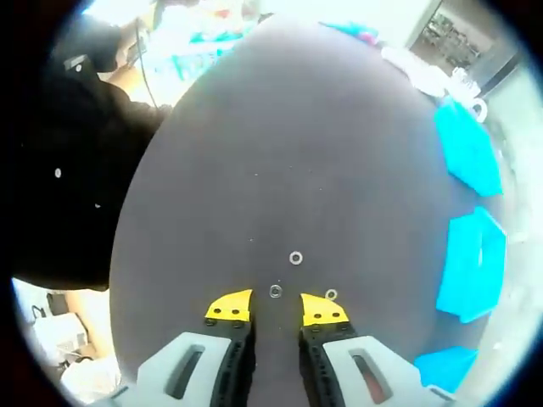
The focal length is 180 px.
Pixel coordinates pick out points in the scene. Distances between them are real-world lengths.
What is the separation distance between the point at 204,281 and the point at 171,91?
1.603 meters

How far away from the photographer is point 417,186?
0.492 ft

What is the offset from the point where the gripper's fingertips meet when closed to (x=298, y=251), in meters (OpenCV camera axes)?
(0.001, -0.024, 0.003)

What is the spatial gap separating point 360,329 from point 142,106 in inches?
21.11

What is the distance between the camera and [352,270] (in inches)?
5.11

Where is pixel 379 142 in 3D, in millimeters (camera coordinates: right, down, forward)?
(101, -69, 156)

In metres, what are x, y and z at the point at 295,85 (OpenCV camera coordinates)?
(0.016, -0.136, 0.163)

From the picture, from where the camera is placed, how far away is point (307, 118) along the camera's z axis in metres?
0.154

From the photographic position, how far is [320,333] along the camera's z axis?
0.064 metres

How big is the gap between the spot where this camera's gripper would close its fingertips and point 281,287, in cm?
1.2

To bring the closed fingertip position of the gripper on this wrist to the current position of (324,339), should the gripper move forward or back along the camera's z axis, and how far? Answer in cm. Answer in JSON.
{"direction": "back", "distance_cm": 6.8}

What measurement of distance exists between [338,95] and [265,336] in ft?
0.802

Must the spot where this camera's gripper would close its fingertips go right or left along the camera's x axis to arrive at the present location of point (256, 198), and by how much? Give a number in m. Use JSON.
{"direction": "left", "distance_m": 0.030}

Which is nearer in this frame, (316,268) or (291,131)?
(316,268)

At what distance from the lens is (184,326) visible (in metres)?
0.111

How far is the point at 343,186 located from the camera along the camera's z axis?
0.143 metres

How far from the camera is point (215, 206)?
0.133 m

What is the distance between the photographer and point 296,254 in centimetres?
12.9

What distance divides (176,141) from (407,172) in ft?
0.766

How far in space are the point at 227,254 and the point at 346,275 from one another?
0.305 feet

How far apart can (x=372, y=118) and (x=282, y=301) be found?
0.661 feet

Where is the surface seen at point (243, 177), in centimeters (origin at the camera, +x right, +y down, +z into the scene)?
(-2.9, -2.5, 13.8)

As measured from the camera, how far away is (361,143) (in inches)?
6.02

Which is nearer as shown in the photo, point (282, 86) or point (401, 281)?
point (401, 281)
